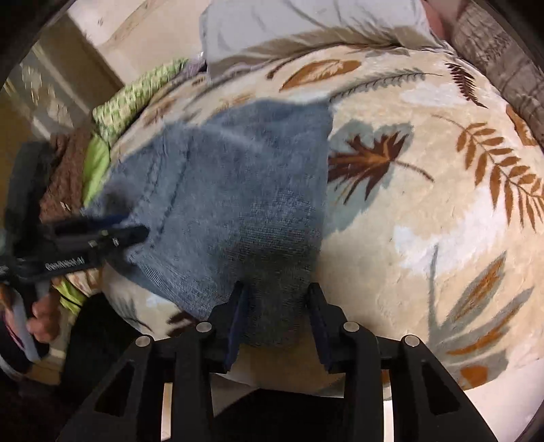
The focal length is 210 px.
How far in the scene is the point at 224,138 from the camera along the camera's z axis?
174mm

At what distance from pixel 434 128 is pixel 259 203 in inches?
8.24

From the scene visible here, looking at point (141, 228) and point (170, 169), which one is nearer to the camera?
point (141, 228)

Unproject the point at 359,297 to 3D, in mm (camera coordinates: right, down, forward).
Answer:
(54, 42, 124)

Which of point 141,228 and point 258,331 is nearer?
point 258,331

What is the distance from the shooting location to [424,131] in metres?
0.163

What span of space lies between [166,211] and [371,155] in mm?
199

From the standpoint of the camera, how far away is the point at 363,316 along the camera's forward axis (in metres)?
0.119

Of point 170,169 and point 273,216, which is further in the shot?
point 170,169

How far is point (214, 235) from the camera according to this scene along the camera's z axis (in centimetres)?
14.5

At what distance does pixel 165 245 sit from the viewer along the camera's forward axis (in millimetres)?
163

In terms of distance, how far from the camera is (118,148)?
474 millimetres

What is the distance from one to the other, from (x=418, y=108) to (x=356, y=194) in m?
0.169

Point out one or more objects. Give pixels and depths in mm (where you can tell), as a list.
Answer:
- brown knit (68,177)
- pants (234,200): 149 mm

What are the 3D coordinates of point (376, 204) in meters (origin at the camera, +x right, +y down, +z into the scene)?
(0.077, -0.022, 0.147)

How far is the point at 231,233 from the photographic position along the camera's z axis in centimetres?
14.0

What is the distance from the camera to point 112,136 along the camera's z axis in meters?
0.511

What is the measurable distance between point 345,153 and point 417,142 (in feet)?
0.257
